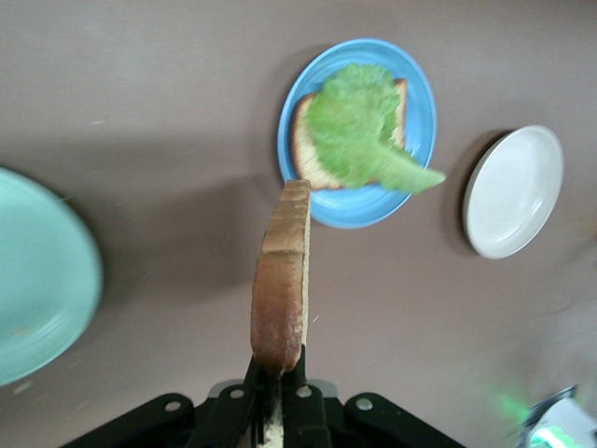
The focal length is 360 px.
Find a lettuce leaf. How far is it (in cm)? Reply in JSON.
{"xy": [351, 116], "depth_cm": 35.9}
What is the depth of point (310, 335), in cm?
48.0
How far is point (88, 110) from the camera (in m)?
0.300
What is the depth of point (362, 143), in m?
0.371
